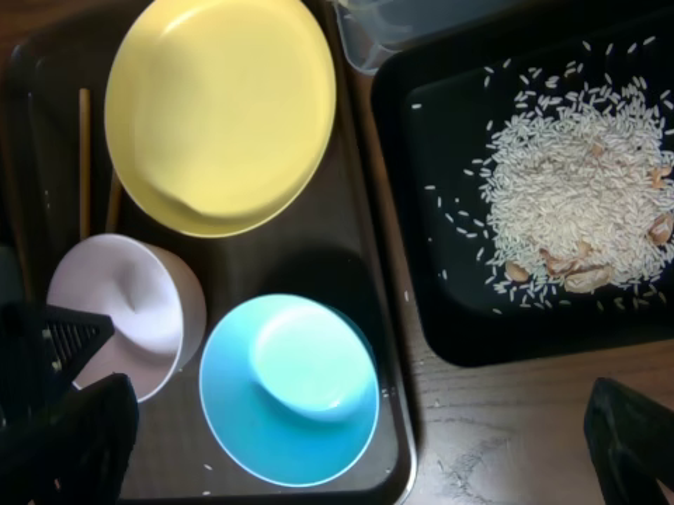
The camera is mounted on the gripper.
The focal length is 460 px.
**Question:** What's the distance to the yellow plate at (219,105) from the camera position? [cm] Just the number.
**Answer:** 34.1

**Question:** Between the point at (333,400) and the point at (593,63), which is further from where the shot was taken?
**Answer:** point at (333,400)

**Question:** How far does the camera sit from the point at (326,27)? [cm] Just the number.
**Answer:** 31.0

